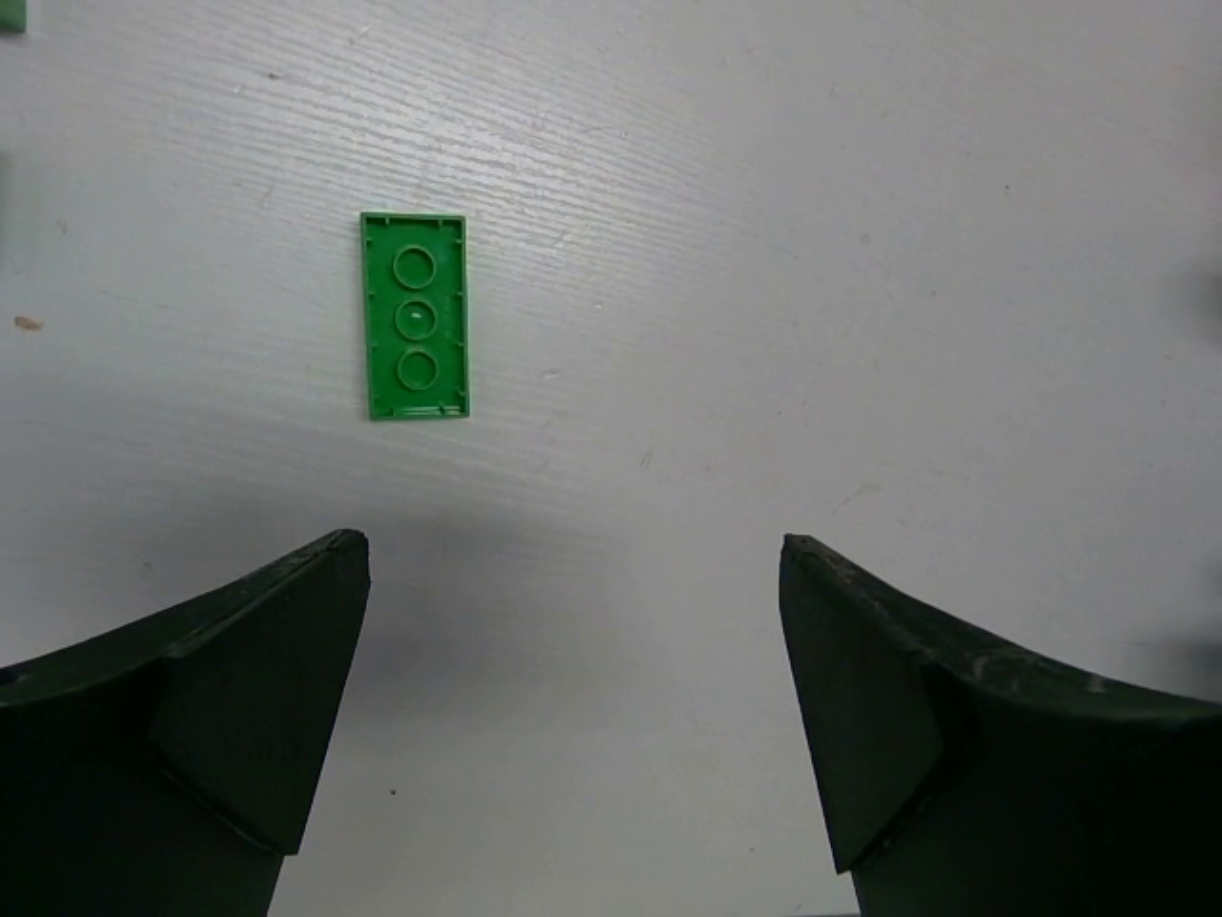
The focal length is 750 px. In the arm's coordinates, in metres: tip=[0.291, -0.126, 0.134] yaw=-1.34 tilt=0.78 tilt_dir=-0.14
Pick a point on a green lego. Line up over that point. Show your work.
Green lego: at (413, 253)
Where the gripper would land: (466, 458)
Gap right in the image ≈ -0.016 m
Gap up in the image ≈ 0.067 m
Image right, in the arm's axes = (cos(yaw), sin(yaw)) = (cos(-1.34), sin(-1.34)) = (0.229, -0.973)
Image up, in the arm's axes = (-sin(yaw), cos(yaw)) = (0.973, 0.229)
Move = gap right × image right + gap up × image up = -0.016 × (0.229, -0.973) + 0.067 × (0.973, 0.229) = (0.062, 0.031) m
Goal = tip + move = (0.291, -0.126) + (0.062, 0.031) = (0.353, -0.095) m
Distance to move = √(0.062² + 0.031²) = 0.069 m
Already lined up (within 0.02 m)? 0.069 ≥ 0.02, so no
